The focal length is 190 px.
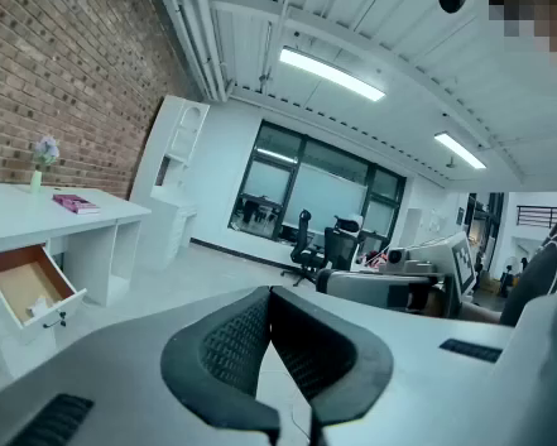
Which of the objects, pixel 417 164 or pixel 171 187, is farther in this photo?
pixel 417 164

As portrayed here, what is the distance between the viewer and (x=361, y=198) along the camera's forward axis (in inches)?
163.29

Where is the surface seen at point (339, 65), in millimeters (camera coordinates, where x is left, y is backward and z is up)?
(-816, -1902, 1994)

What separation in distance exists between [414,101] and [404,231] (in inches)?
118.34

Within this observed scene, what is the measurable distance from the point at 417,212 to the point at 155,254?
5060 mm

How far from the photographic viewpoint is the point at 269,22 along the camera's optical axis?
4.810 feet

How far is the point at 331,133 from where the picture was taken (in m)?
3.490

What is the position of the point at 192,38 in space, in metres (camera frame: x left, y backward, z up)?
(0.981, -1.458, 2.093)

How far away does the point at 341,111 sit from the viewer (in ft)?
10.004

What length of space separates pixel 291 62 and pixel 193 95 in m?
1.897

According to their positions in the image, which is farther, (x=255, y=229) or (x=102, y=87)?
(x=255, y=229)

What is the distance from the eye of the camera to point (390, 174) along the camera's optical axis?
416.1 centimetres

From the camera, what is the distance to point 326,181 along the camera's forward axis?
3960mm

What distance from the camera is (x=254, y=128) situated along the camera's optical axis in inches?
130.63

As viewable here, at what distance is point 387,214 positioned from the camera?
4.244 meters

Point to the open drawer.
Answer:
(29, 284)

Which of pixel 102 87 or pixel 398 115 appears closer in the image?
pixel 102 87

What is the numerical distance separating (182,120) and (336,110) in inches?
104.91
